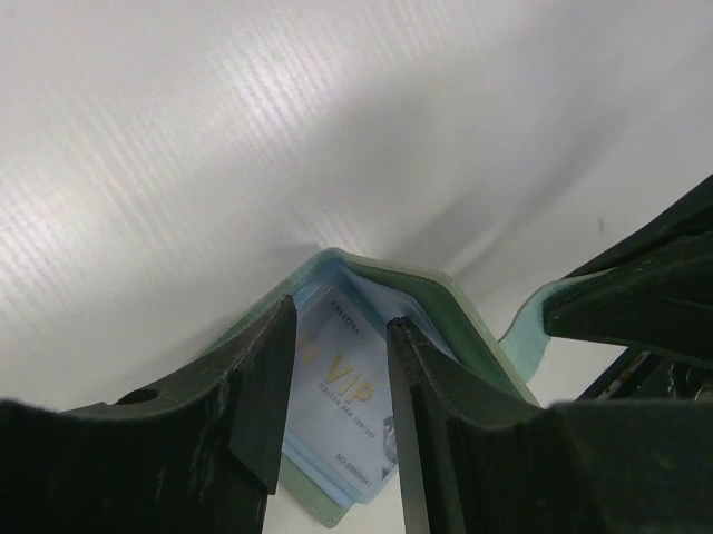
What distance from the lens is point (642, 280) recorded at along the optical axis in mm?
130

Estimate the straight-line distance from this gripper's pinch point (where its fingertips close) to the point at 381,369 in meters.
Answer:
0.055

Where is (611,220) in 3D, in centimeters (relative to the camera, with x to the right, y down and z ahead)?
(15.2, -3.1, 26.1)

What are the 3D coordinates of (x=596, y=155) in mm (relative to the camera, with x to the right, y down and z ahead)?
(137, -68, 249)

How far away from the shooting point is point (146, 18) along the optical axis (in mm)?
150

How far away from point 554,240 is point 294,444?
174 mm

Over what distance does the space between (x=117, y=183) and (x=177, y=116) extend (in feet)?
0.106

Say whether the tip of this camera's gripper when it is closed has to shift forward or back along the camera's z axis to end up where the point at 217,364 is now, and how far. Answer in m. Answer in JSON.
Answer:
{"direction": "back", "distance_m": 0.051}

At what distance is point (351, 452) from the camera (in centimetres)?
19.4

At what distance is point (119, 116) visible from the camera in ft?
0.494

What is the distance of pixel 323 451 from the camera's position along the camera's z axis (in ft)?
0.620

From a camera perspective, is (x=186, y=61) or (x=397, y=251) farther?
(x=397, y=251)

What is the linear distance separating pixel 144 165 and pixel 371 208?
0.301 feet

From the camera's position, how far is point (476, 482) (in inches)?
2.00

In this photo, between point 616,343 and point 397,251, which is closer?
point 616,343

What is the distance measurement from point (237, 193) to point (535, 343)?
125 millimetres

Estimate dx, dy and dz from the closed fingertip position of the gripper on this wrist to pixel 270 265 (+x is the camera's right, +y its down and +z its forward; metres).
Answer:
(-0.030, -0.022, 0.029)

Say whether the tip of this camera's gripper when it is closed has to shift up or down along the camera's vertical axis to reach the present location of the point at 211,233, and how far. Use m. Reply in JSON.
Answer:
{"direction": "up", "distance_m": 0.034}

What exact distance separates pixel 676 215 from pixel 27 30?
0.209 metres

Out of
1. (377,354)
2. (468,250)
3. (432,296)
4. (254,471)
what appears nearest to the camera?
(254,471)

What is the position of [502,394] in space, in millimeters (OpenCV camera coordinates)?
(27, 23, 81)

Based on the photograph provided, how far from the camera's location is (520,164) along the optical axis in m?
0.227

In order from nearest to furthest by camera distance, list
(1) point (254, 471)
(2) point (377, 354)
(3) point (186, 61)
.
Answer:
1. (1) point (254, 471)
2. (3) point (186, 61)
3. (2) point (377, 354)

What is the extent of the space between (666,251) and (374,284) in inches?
3.66

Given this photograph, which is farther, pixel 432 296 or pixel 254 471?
pixel 432 296

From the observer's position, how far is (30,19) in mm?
138

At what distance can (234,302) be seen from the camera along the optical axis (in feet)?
0.571
